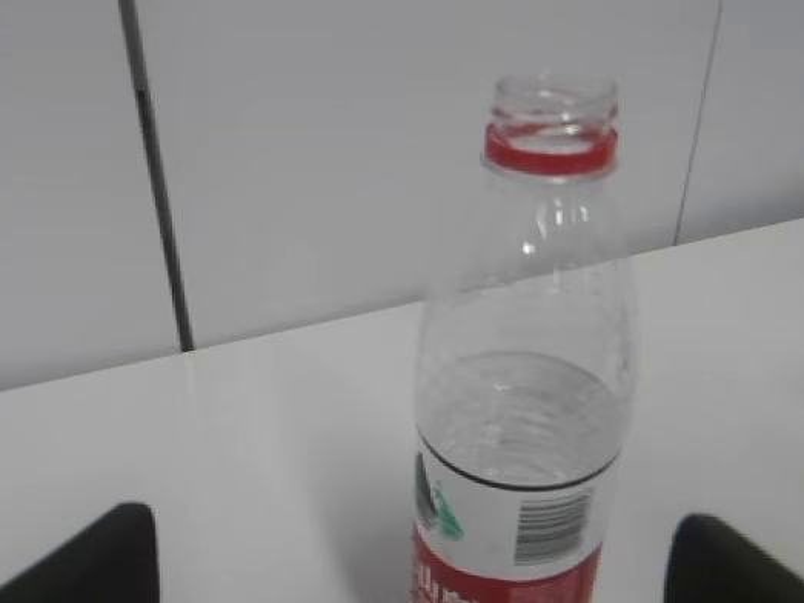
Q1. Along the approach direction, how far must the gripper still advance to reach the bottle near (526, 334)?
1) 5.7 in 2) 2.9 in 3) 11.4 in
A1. 2)

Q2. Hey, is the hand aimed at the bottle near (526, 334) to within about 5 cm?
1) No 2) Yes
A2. 2)

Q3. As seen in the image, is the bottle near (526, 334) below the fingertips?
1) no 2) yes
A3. 1)

